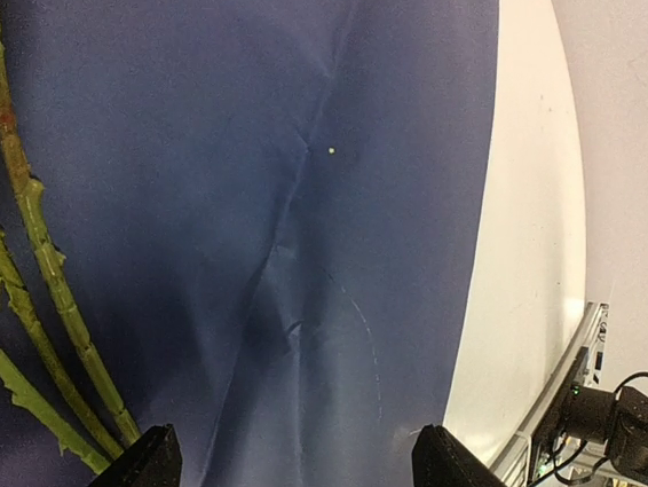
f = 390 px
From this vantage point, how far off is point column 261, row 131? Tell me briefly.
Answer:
Maybe 0.121 meters.
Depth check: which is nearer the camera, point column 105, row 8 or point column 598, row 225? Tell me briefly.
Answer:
The nearer one is point column 105, row 8.
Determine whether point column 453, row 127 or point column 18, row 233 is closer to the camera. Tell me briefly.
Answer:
The nearer one is point column 18, row 233.
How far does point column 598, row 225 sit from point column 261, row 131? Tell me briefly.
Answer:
Roughly 0.523 meters.
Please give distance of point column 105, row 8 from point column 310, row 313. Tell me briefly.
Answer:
Straight line: 0.119 meters.
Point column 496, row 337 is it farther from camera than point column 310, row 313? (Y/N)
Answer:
Y
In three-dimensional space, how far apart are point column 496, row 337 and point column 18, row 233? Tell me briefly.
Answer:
Roughly 0.272 meters.
